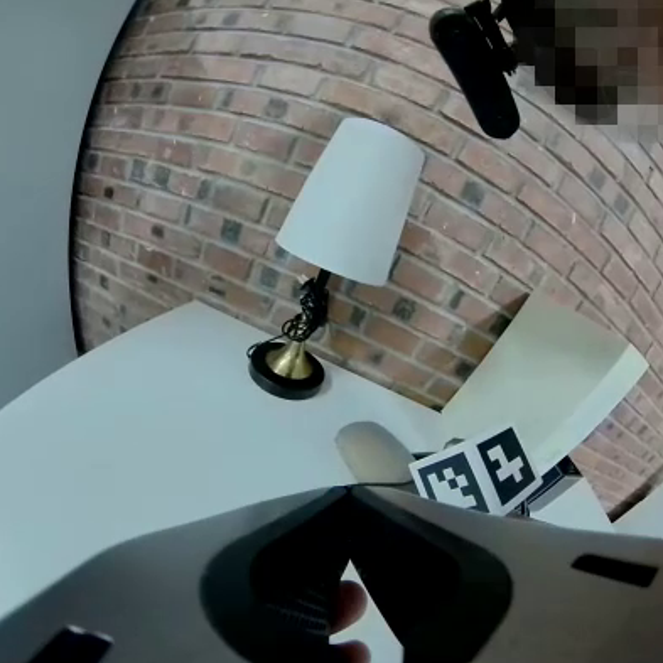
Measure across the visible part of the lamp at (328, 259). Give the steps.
Real span: about 13.4 cm
Edges: (278, 234), (378, 284)
Span in pixels = sqrt((378 - 278)^2 + (284 - 234)^2) = 112 px
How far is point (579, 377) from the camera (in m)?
0.27
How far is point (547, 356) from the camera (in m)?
0.34
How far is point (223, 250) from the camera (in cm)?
44.7
